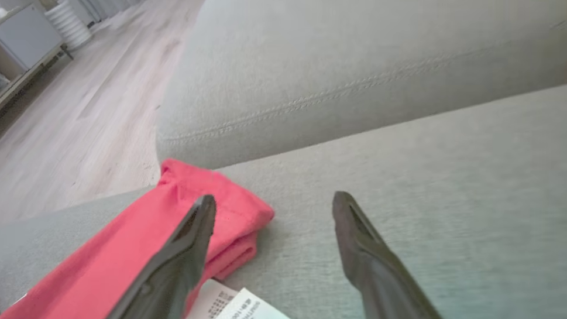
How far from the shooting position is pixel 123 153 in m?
1.071

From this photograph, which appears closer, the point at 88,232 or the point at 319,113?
the point at 88,232

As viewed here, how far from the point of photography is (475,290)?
0.119 metres

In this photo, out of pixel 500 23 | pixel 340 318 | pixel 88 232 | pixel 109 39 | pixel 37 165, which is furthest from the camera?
pixel 109 39

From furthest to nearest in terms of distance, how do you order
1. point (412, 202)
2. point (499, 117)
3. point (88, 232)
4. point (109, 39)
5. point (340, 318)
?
point (109, 39)
point (88, 232)
point (499, 117)
point (412, 202)
point (340, 318)

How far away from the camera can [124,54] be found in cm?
197.8

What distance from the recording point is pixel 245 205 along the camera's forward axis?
6.65 inches

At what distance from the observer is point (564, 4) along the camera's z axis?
31.6 centimetres

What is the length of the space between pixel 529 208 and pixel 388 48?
9.46 inches

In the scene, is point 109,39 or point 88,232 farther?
point 109,39

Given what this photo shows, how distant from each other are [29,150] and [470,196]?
1.905 meters

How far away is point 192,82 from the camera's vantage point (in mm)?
421

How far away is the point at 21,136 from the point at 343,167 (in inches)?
83.05

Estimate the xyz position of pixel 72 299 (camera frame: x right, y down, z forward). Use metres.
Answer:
(-0.130, 0.086, 0.163)

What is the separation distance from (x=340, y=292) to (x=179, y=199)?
12.2cm

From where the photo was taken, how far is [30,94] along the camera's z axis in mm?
2138

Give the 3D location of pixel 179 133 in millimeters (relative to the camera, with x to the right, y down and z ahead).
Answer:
(-140, -35, 384)

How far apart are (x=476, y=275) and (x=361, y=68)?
25.7cm

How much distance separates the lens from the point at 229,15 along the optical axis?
532 mm

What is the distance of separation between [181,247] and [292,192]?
0.120m

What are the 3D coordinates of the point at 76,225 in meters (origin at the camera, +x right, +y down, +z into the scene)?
(-0.188, 0.060, 0.248)

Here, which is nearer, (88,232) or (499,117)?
(499,117)

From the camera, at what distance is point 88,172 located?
106.0 centimetres
